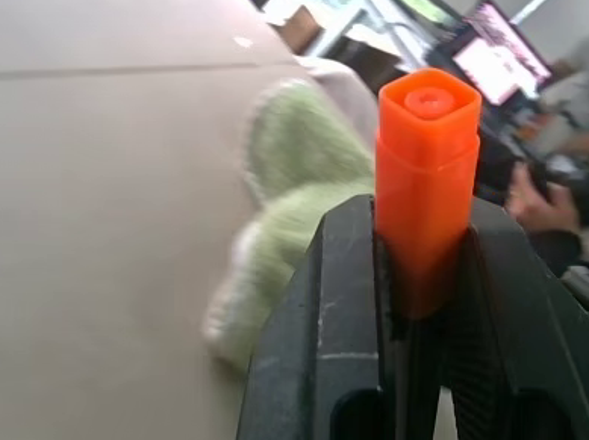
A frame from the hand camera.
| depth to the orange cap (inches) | 3 |
